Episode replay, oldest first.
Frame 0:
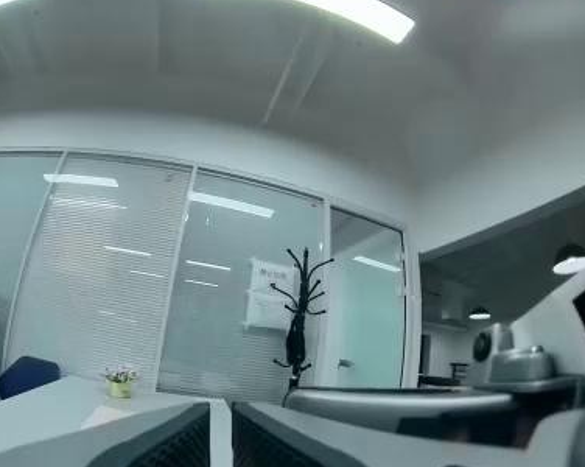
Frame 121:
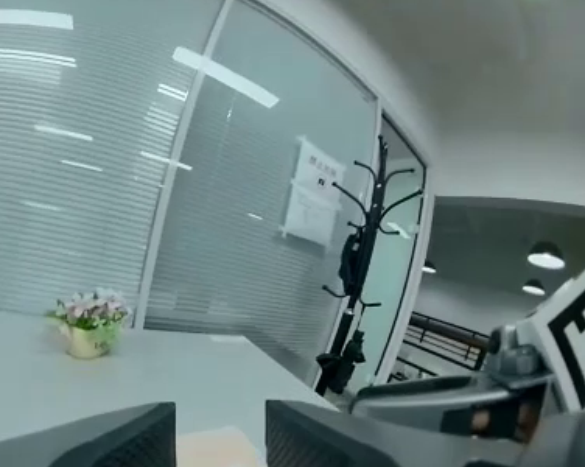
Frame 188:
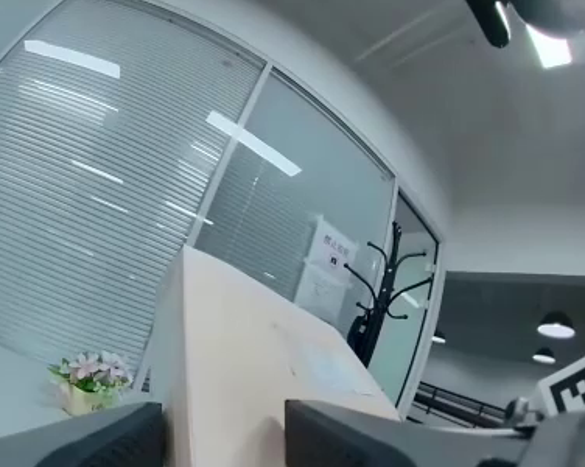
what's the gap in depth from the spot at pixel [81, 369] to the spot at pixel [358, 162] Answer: Around 3.7 ft.
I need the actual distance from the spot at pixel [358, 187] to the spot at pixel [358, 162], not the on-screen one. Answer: Around 0.5 ft.
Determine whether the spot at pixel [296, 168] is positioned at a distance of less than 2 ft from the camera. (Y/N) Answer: N.
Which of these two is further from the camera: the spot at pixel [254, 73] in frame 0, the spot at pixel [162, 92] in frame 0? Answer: The spot at pixel [254, 73] in frame 0.
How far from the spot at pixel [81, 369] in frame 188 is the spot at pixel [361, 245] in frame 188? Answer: Around 4.5 ft.
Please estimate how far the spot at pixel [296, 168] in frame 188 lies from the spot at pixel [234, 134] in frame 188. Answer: Around 1.1 ft.
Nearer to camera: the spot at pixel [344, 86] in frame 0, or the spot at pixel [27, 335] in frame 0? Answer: The spot at pixel [27, 335] in frame 0.
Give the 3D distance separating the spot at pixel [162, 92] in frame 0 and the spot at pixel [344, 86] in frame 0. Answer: Around 6.0 ft.
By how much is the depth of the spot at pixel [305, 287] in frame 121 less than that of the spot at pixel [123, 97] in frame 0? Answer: 1.8 ft.
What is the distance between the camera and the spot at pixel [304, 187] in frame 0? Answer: Around 6.5 ft.
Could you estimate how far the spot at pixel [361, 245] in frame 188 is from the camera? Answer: Around 4.5 ft.
